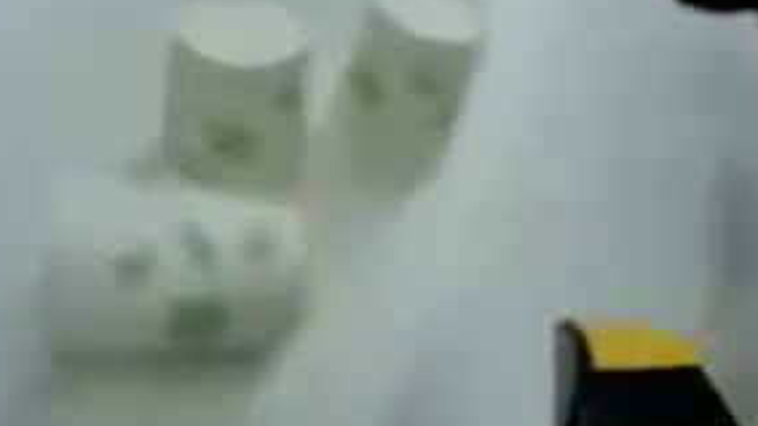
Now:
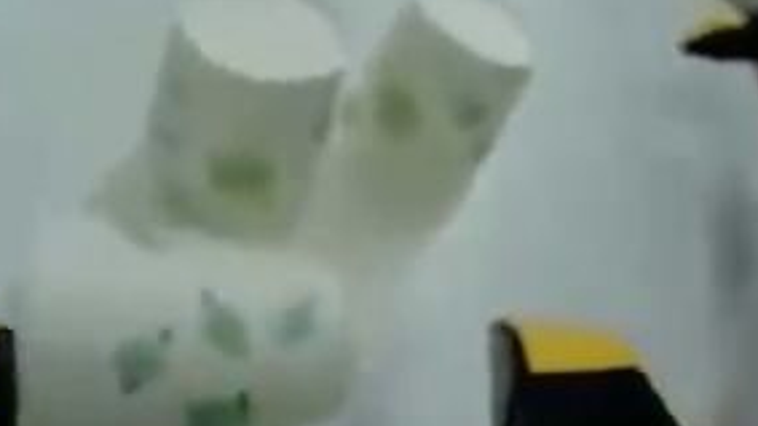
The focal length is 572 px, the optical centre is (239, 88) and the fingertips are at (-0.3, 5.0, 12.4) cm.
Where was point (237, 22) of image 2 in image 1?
[221, 22]
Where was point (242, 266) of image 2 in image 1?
[220, 206]
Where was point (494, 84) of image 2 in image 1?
[445, 59]
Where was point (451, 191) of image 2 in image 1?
[428, 155]
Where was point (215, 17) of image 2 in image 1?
[207, 19]
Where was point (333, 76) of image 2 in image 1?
[296, 59]
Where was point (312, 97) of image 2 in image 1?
[275, 77]
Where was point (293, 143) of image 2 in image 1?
[265, 114]
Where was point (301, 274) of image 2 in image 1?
[270, 209]
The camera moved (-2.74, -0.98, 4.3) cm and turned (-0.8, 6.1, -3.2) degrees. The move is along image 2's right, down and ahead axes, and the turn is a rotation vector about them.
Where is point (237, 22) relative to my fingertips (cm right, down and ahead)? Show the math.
Match in image 1: (221, 22)
Lens distortion: small
Without the rotation = (221, 22) rotated by (0.8, -6.1, 3.2) degrees = (164, 11)
Parallax in x = 164 - 237 = -73 px
Pixels from centre = 164 - 239 = -75 px
Depth = (focal length · move right - pixels from centre · move ahead) / parallax = (572 · (-2.74) - (-75) · 4.3) / (-73) = (-1567.28 - (-322.5)) / (-73) = -1244.78 / (-73) = 17.1 cm
Right of the camera = (x - centre x) · depth / focal length = (237 - 239) · 17.1 / 572 = -0.1 cm
Down from the camera = (y - centre y) · depth / focal length = (22 - 88) · 17.1 / 572 = -2.0 cm
From the fingertips = (right, down, depth) - fingertips = (-0.1, -2.0, 17.1) - (-0.3, 5.0, 12.4) = (0.2, -7.0, 4.7) cm
Between the fingers? no
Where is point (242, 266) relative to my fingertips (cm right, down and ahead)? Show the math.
Match in image 1: (220, 206)
Lens distortion: small
Without the rotation = (220, 206) rotated by (0.8, -6.1, 3.2) degrees = (152, 196)
Parallax in x = 152 - 242 = -90 px
Pixels from centre = 152 - 239 = -87 px
Depth = (focal length · move right - pixels from centre · move ahead) / parallax = (572 · (-2.74) - (-87) · 4.3) / (-90) = (-1567.28 - (-374.1)) / (-90) = -1193.18 / (-90) = 13.3 cm
Right of the camera ≈ 0.1 cm
Down from the camera ≈ 4.3 cm
From the fingertips = (right, down, depth) - fingertips = (0.1, 4.3, 13.3) - (-0.3, 5.0, 12.4) = (0.4, -0.7, 0.9) cm
Between the fingers? maybe
